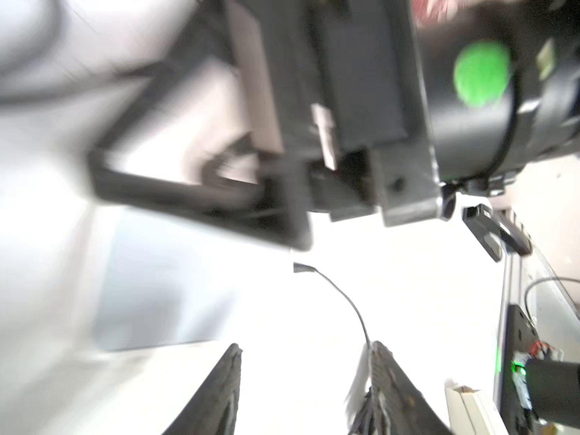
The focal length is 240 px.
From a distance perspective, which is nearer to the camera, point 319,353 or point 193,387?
point 193,387

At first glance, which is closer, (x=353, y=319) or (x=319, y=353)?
(x=319, y=353)

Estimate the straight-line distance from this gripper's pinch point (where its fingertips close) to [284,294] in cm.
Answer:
8.9

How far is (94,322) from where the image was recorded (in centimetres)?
13.0

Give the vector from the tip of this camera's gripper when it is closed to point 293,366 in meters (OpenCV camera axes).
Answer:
(-0.002, 0.048, 0.077)

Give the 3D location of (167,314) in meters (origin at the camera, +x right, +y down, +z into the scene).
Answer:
(-0.070, 0.052, 0.146)

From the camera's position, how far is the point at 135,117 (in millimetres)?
75

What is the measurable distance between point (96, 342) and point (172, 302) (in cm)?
3.5

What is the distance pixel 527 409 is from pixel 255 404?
13.51 inches

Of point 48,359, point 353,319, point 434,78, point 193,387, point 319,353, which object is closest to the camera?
point 434,78

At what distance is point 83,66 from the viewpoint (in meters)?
0.159

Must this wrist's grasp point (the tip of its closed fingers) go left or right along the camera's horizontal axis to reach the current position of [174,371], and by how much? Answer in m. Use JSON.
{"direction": "left", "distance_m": 0.068}

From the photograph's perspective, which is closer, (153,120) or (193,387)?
(153,120)

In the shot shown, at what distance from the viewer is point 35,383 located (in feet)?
0.380

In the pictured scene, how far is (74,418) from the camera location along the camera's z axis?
118 mm

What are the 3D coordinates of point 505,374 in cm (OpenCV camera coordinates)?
(27.3, 18.5, 29.5)

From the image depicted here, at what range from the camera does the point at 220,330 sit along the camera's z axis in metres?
0.157

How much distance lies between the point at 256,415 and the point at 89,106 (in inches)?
8.00

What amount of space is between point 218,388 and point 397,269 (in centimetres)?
22.7

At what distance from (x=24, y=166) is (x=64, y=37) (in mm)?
84

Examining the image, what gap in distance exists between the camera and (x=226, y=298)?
163 mm

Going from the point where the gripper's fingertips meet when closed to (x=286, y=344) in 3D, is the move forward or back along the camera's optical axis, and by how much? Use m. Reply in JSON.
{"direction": "forward", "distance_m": 0.079}

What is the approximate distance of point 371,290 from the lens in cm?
22.8

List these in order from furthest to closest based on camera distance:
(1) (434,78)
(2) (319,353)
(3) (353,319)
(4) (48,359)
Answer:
(3) (353,319)
(2) (319,353)
(4) (48,359)
(1) (434,78)

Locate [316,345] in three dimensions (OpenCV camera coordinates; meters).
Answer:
(0.021, 0.090, 0.185)

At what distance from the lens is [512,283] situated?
1.265ft

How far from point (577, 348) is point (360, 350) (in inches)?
22.84
